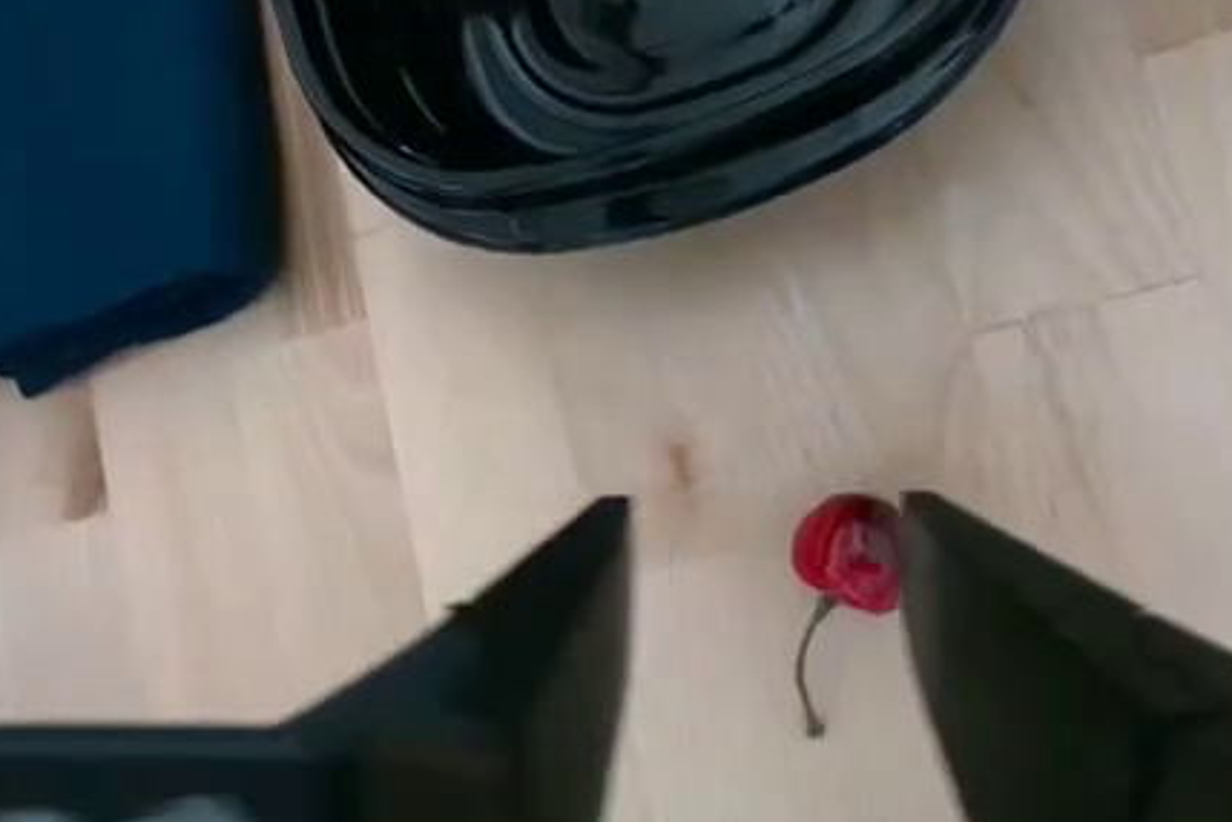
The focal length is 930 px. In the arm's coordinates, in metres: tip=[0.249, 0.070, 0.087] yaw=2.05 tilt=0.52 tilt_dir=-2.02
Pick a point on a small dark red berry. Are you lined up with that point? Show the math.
Small dark red berry: pixel (845, 556)
Spot straight below the gripper: (869, 478)
Offset right in the picture ≈ -0.003 m
Offset up in the picture ≈ -0.014 m
Picture right, in the arm's axes = (cos(yaw), sin(yaw)) = (cos(2.05), sin(2.05)) = (-0.461, 0.887)
Picture up, in the arm's axes = (-sin(yaw), cos(yaw)) = (-0.887, -0.461)
Move = offset right * picture right + offset up * picture up = -0.003 * (-0.461, 0.887) + (-0.014) * (-0.887, -0.461) = (0.014, 0.004) m
New position = tip + move = (0.249, 0.070) + (0.014, 0.004) = (0.263, 0.074) m
Length of the move = sqrt(0.014^2 + 0.004^2) = 0.015 m
Lined up (within 0.02 m)? 0.015 < 0.02, so yes
